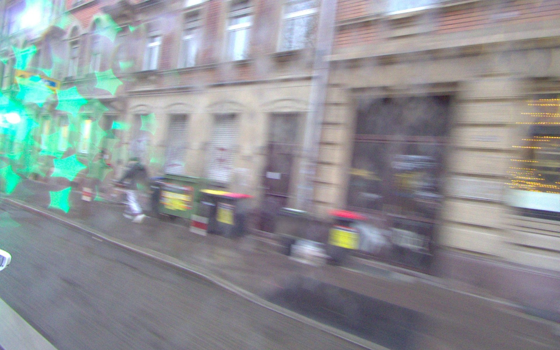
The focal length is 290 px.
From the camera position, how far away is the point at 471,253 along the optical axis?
5.11 meters

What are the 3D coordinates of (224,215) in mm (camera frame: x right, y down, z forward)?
(-1377, 777, 6997)

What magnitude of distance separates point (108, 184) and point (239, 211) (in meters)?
7.04

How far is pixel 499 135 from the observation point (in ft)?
16.3

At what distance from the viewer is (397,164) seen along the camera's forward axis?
20.4 ft

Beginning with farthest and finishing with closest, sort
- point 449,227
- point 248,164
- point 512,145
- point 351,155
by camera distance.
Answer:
point 248,164 → point 351,155 → point 449,227 → point 512,145

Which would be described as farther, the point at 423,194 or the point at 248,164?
the point at 248,164

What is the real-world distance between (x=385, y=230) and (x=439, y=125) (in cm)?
233

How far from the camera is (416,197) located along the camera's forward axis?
594cm

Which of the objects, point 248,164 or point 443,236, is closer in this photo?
point 443,236

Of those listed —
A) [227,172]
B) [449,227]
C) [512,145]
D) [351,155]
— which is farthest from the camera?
[227,172]

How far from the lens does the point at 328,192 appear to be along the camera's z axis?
21.2ft

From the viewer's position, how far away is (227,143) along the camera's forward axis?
27.3 feet

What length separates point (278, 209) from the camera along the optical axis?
733cm

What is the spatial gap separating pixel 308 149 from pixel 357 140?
3.69ft

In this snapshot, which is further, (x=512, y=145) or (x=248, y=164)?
(x=248, y=164)

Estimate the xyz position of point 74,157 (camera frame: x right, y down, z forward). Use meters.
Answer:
(-8.97, -1.07, 12.50)

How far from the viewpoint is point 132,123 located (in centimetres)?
1058

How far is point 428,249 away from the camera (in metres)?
5.78

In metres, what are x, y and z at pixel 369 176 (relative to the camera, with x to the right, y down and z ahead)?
(1.98, -0.13, 6.43)

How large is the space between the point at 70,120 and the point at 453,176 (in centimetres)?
1311

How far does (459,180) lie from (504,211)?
813mm

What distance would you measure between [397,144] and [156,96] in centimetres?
805
